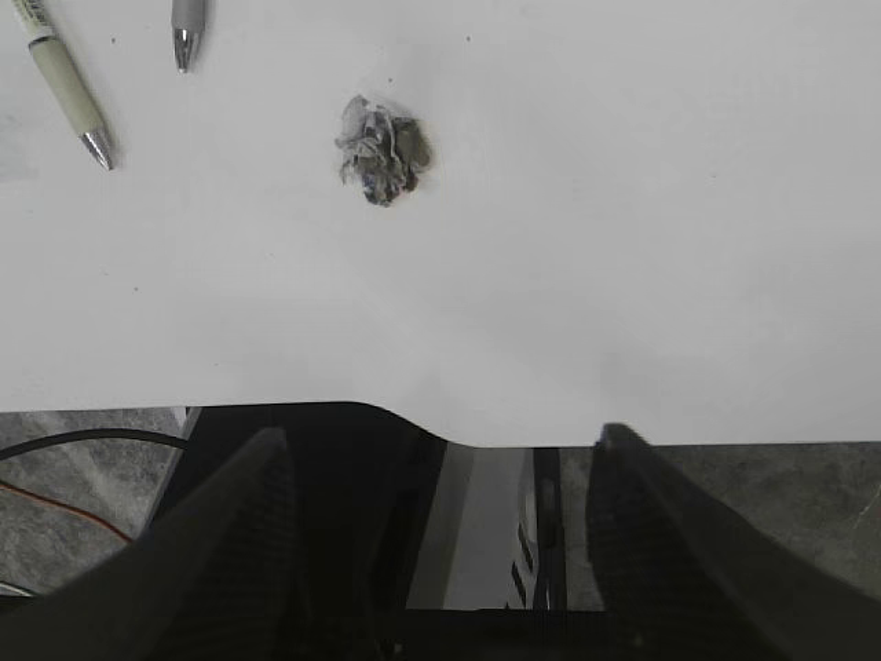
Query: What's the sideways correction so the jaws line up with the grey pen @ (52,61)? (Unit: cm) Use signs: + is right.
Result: -15.0
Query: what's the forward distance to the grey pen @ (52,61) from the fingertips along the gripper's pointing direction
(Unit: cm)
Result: 19.4
